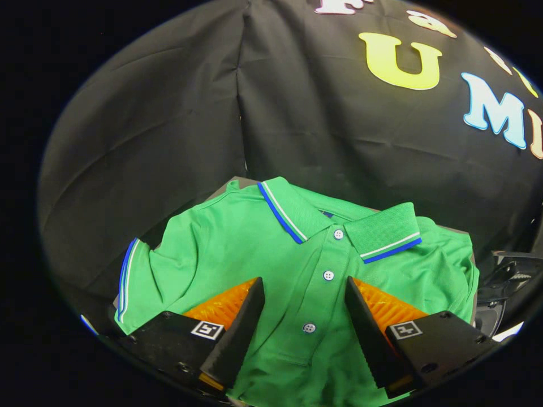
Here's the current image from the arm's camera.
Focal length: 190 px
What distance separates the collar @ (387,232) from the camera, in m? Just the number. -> 0.150
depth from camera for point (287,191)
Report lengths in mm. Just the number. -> 218
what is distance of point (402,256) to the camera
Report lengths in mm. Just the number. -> 144
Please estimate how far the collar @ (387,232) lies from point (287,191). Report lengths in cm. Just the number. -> 12.4
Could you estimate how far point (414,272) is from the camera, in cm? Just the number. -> 12.6
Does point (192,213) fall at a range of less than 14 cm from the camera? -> no
